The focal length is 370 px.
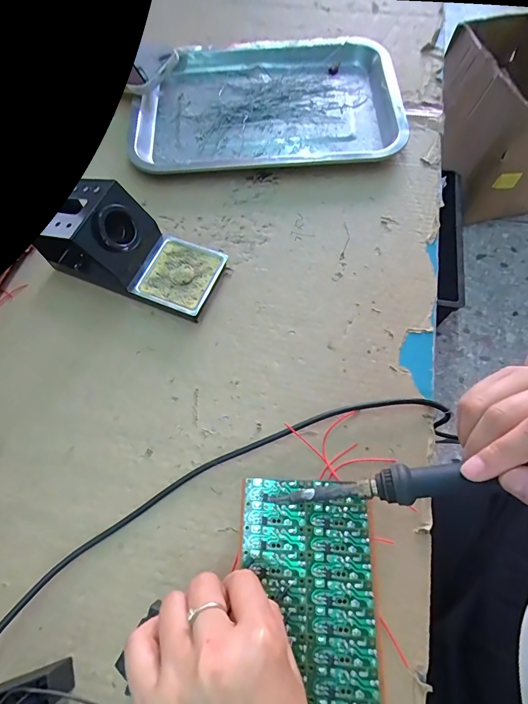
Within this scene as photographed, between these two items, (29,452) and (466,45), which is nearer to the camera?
(29,452)

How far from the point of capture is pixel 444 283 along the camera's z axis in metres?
0.984

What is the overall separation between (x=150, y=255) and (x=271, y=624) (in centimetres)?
30.9

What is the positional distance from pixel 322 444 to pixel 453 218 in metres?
1.019

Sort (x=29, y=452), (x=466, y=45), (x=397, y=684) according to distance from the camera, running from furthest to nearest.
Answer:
(x=466, y=45) > (x=29, y=452) > (x=397, y=684)

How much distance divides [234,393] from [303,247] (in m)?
0.165

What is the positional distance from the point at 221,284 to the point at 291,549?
0.236m

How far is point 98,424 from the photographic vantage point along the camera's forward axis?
31.5 centimetres

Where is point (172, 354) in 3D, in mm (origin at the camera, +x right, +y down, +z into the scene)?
(-83, 2, 336)

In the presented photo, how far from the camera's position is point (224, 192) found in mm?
408

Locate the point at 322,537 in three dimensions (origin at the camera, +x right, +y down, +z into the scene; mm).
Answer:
(42, 133, 266)

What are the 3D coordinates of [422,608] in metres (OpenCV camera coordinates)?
(0.109, 0.176, 0.256)

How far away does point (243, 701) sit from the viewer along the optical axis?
0.157 metres

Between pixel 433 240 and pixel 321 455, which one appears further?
pixel 433 240

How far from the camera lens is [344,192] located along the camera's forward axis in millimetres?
394

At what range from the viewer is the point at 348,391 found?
1.031 ft

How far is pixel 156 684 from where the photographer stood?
0.558 feet

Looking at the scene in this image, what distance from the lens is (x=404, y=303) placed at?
34.7 centimetres

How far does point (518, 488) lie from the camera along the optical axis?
192 millimetres

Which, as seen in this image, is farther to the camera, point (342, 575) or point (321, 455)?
point (321, 455)

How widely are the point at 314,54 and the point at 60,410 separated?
0.510m

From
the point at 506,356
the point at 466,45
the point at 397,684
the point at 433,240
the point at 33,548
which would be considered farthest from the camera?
the point at 506,356

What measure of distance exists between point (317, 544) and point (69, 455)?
20.9 centimetres
